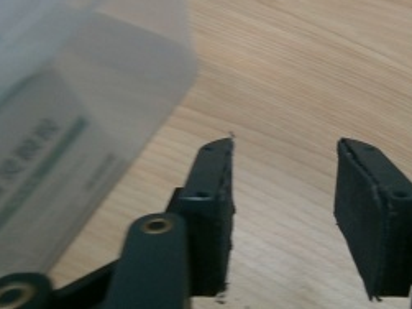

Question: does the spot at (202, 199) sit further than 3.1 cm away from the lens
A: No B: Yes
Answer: B

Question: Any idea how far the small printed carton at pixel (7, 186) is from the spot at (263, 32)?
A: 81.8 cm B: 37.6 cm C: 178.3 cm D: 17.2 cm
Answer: D

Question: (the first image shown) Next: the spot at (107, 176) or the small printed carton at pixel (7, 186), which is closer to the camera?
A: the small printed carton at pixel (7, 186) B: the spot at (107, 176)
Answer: A

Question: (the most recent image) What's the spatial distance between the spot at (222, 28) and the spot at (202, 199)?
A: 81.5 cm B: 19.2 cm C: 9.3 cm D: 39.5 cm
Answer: B

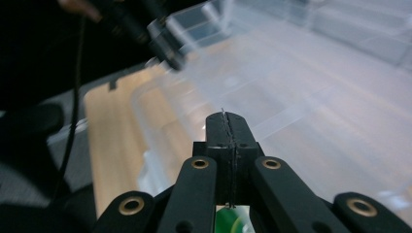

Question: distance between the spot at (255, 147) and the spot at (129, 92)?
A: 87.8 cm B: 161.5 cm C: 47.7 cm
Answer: C

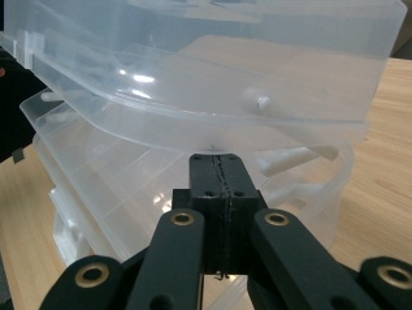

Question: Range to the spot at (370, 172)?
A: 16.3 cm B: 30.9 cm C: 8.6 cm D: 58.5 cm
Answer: B

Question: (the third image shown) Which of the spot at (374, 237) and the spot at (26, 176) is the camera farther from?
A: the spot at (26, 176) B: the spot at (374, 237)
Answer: A

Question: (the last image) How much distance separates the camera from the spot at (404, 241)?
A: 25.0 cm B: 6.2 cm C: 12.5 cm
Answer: A

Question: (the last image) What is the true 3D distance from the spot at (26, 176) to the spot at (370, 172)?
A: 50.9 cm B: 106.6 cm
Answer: A

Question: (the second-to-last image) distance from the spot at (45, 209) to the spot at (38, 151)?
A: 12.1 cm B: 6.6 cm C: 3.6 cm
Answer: A

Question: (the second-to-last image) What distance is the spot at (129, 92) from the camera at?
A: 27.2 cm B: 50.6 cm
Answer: B

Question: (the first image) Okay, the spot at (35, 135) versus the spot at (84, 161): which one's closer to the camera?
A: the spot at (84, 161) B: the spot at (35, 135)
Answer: B

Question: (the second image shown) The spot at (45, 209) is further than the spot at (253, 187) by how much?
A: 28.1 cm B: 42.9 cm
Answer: A

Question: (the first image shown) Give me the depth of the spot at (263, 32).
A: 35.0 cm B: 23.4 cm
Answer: B

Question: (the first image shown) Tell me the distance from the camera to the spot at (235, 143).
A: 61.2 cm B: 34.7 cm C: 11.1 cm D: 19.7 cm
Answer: D

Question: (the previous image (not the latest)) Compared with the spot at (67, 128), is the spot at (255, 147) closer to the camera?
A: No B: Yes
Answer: B

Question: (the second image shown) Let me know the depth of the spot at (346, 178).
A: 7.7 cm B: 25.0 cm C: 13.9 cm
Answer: B

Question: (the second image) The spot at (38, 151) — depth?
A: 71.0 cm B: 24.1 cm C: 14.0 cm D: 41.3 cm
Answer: D

